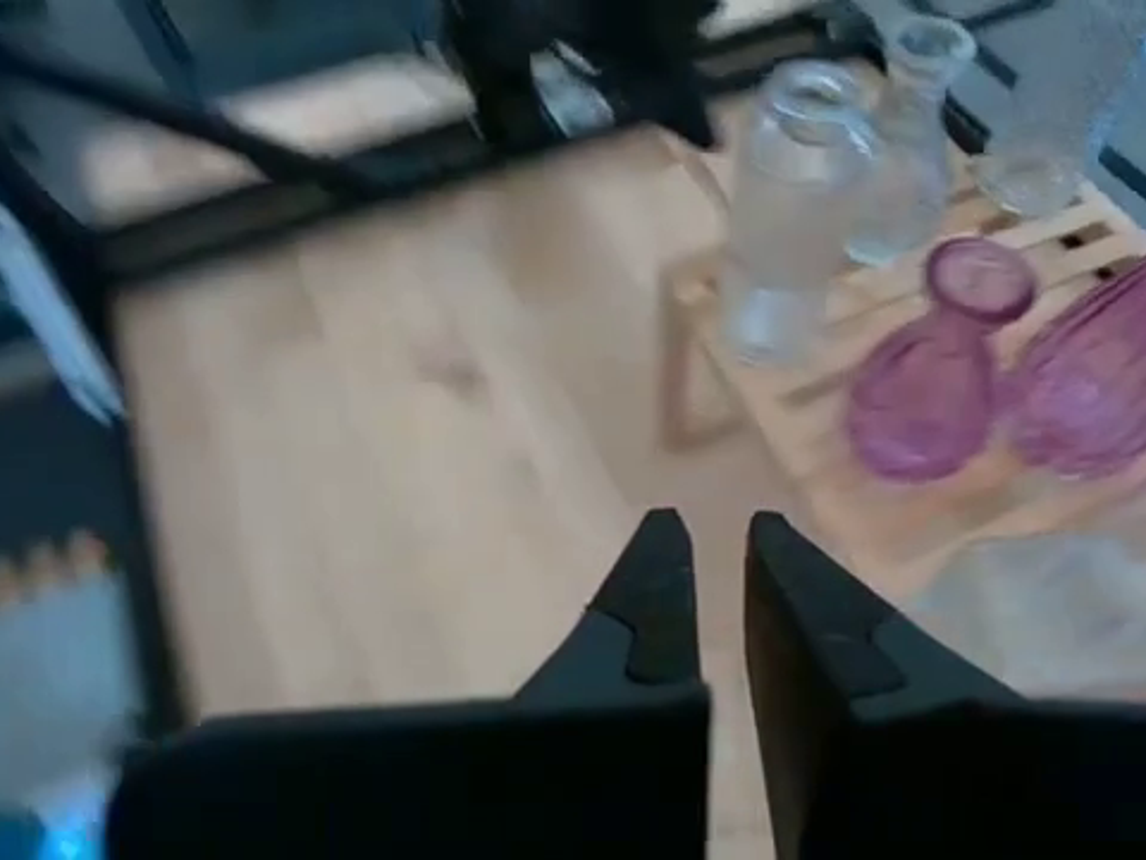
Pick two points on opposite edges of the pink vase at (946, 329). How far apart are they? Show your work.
Physical span ≈ 10.6 cm
Edge pixels: (898, 479), (975, 240)
Span in pixels = √((975 − 898)² + (479 − 240)²) = 251 px
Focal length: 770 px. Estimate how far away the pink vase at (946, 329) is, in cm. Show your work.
Distance = focal length × physical span ÷ span in pixels = 770 × 10.6 ÷ 251 = 32.5 cm
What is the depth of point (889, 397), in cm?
34.2
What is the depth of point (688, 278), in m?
0.40
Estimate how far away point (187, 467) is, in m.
0.54
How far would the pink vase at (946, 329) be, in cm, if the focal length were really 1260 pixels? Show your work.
Distance = focal length × physical span ÷ span in pixels = 1260 × 10.6 ÷ 251 = 53.2 cm
